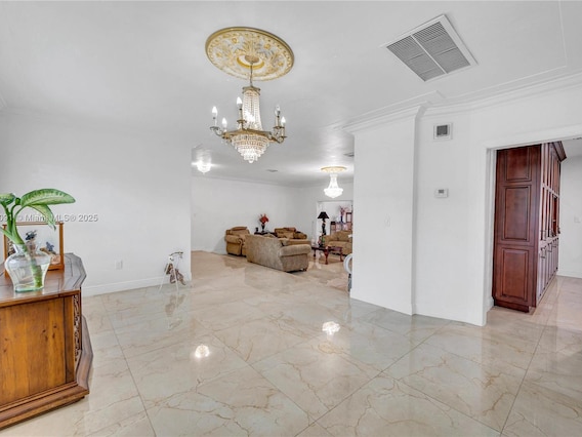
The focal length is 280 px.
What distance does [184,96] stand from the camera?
10.2 feet

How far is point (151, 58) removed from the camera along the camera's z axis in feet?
7.70

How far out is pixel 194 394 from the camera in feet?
6.50

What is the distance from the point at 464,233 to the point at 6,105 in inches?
226

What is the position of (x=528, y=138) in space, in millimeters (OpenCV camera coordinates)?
(2459, -823, 2837)

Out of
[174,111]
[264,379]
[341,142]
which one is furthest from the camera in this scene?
[341,142]

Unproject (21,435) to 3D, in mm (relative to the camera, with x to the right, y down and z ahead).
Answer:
(-1573, 1263, 1625)

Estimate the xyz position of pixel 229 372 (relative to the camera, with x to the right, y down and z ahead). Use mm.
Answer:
(-501, 1247, 2238)

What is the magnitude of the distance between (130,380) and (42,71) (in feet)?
9.43

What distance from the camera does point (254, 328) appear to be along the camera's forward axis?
3.09m

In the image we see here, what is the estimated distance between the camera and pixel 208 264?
709 centimetres

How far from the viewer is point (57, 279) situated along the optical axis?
2.08m

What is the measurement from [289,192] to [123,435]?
412 inches

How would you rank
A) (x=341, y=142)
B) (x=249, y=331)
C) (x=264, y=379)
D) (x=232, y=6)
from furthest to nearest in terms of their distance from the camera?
(x=341, y=142) > (x=249, y=331) > (x=264, y=379) > (x=232, y=6)

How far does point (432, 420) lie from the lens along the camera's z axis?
5.71 ft

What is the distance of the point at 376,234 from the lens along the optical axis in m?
3.84

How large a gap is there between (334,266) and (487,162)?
4406mm

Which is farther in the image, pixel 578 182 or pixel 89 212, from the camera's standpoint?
pixel 578 182

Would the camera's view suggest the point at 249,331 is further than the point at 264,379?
Yes

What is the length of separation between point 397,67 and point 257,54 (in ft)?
4.03

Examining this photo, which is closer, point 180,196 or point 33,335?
point 33,335

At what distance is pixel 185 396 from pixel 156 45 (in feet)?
8.58

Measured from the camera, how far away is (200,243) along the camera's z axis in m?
9.42
